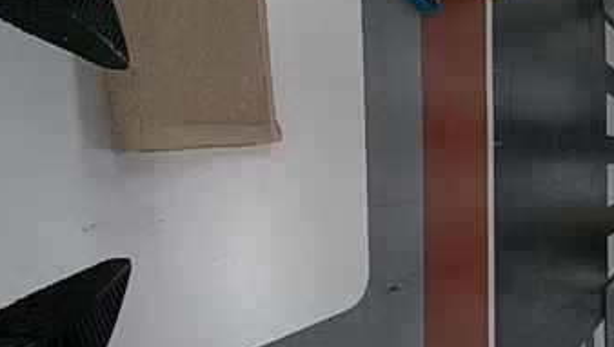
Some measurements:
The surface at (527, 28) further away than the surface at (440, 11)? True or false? true
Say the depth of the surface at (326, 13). about 445 mm
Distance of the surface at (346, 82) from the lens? about 469 mm
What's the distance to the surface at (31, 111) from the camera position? about 247 mm
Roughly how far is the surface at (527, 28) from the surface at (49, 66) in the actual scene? about 3838 mm
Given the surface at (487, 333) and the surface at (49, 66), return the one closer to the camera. the surface at (49, 66)
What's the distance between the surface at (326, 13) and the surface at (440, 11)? about 2127 mm
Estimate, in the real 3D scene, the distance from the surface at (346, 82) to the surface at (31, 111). about 325 mm
